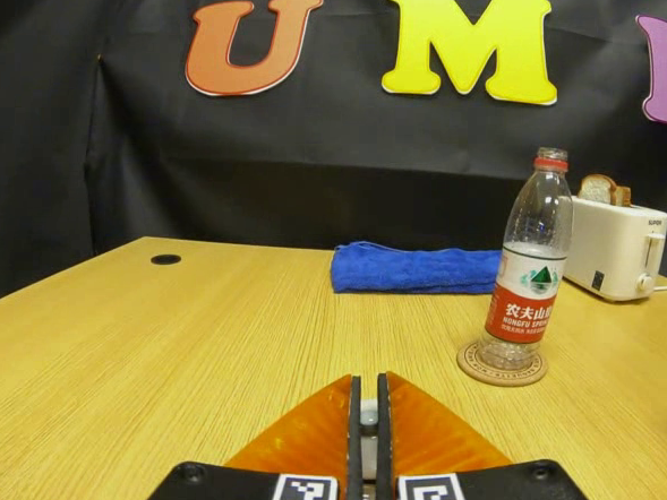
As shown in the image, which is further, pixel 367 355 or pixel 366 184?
pixel 366 184

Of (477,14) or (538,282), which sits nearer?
(538,282)

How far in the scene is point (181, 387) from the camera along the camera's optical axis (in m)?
0.250

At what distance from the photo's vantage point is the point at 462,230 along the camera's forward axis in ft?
2.060

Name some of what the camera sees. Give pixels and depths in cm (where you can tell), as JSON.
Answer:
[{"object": "white toaster", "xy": [615, 248], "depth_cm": 39.0}, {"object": "round coaster", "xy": [498, 377], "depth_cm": 26.7}, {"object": "water bottle", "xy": [530, 270]}, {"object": "worktop", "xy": [162, 350], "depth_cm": 29.9}, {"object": "folded blue towel", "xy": [413, 268], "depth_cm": 51.4}]

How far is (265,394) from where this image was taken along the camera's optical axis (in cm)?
25.5

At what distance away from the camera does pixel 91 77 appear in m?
0.616

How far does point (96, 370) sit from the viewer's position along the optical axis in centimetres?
24.6

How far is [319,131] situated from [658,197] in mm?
730

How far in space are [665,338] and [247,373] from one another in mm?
474

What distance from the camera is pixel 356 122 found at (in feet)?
2.015

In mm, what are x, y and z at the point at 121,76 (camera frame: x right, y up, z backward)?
(-512, 445, -648)

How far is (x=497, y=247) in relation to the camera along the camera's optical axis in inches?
24.68

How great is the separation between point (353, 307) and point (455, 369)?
0.166m

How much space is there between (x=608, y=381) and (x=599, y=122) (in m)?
0.570

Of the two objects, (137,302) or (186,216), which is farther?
(186,216)

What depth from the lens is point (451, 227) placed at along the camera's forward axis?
0.629 meters

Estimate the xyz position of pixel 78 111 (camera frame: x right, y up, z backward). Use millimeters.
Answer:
(-598, 343, -618)
